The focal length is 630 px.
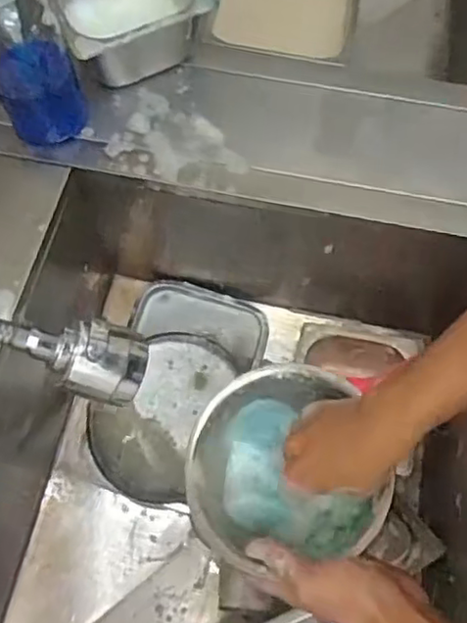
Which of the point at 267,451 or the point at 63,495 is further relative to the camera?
the point at 63,495

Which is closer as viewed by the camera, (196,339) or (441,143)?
(441,143)

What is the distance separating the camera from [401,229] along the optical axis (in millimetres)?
714

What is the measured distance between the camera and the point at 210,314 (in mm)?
983

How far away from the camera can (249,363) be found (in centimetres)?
92.5

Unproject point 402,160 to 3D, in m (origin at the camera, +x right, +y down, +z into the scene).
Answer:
(0.204, -0.184, 0.738)

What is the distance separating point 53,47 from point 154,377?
1.470 ft

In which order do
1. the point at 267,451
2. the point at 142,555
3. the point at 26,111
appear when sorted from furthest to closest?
the point at 142,555, the point at 26,111, the point at 267,451

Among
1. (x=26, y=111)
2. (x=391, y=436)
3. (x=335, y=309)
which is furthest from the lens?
(x=335, y=309)

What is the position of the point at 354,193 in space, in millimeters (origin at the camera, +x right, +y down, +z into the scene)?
(143, -140, 725)

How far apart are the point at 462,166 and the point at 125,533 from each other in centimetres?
65.2

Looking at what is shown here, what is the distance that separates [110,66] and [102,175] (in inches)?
5.72

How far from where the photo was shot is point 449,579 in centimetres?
73.1

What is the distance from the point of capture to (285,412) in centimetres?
63.4

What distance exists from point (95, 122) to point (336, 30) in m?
0.786

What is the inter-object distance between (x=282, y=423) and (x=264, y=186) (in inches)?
10.70

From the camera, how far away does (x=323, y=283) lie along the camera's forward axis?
0.908 metres

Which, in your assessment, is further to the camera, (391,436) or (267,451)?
(267,451)

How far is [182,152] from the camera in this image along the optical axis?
2.465 ft

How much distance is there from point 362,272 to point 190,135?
294 mm

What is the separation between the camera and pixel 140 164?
2.432ft

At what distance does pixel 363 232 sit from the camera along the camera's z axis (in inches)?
28.87

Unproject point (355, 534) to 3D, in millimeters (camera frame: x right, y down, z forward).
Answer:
(106, 189, 562)
